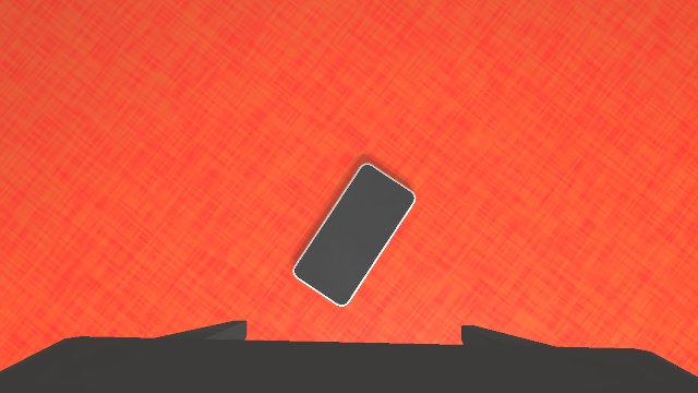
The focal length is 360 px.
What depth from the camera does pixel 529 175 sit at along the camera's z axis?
0.413 meters

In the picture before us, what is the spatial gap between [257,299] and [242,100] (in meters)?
0.228

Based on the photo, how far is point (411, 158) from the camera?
41.3 cm

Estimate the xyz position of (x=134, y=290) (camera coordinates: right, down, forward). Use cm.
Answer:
(-24.3, 10.7, 40.7)

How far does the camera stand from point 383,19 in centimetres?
41.7

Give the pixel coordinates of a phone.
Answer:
(353, 235)

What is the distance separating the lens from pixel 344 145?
413 millimetres

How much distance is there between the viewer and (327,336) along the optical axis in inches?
16.01

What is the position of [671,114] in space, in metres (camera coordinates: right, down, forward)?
(0.373, -0.095, 0.416)

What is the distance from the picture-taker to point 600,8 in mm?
419

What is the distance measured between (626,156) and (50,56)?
673 millimetres

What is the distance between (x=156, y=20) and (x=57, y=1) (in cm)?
11.7

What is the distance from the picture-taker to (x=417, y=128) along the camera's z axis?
41.4 cm

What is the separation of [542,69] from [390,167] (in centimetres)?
21.0

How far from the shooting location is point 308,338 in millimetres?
406
